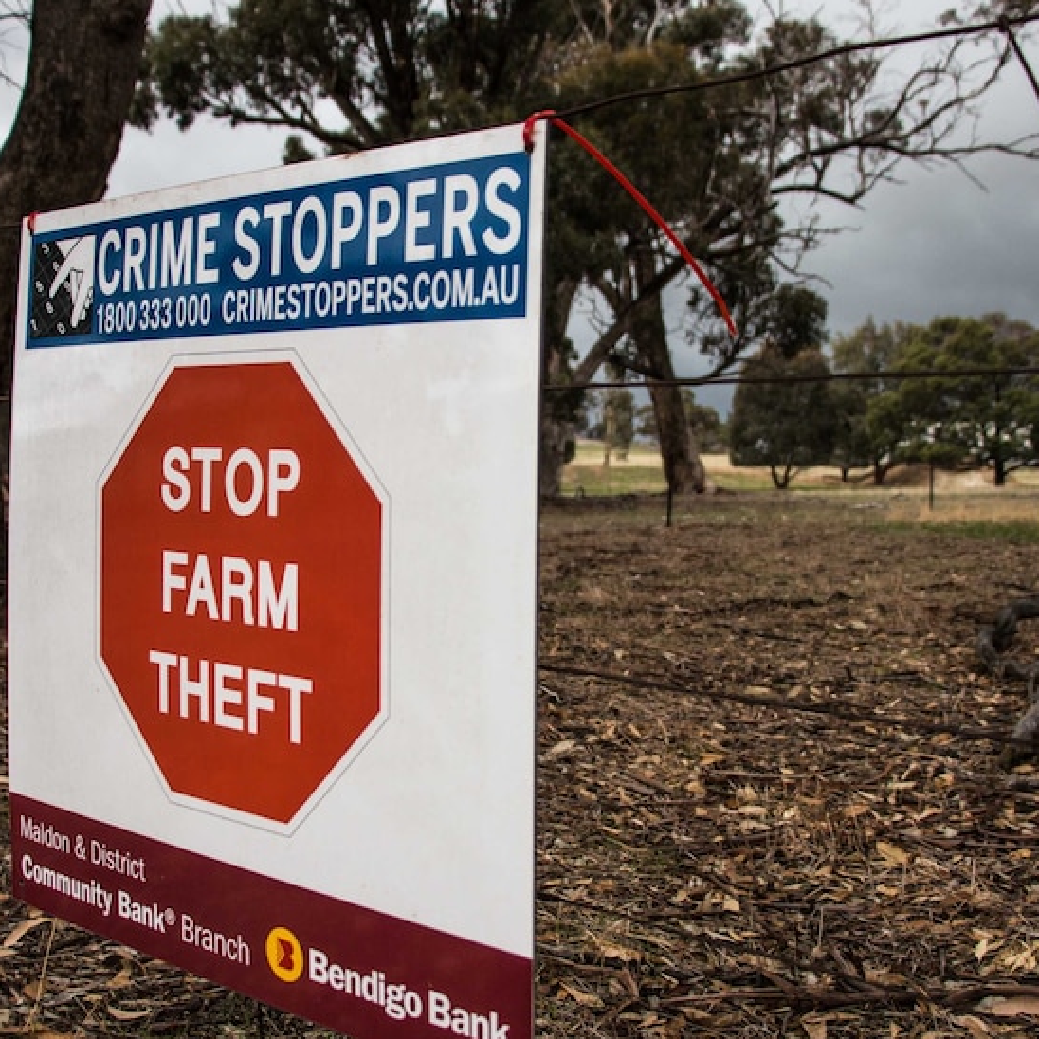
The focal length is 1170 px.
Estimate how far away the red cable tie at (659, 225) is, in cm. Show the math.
Edges: (523, 122), (735, 320)
True span ≈ 31.5 cm
Span in the image = sqrt((735 - 523)^2 + (320 - 122)^2) = 290 px
Depth = focal length * true span / span in the image = 1170 * 31.5 / 290 = 127.1 cm
